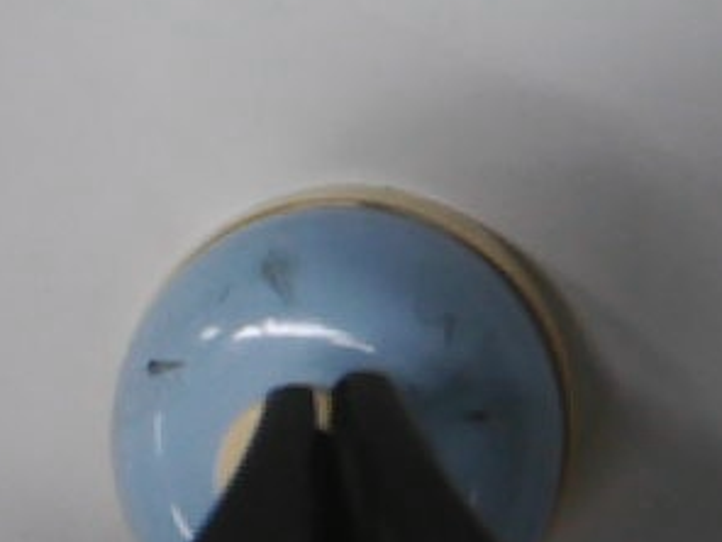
Measured from the camera, the spot at (125, 191) is 0.18 m away.
The spot at (247, 408) and the spot at (125, 191) are 0.05 m apart.
Between the spot at (198, 25) and the spot at (123, 426), the object deeper in the scene is the spot at (198, 25).
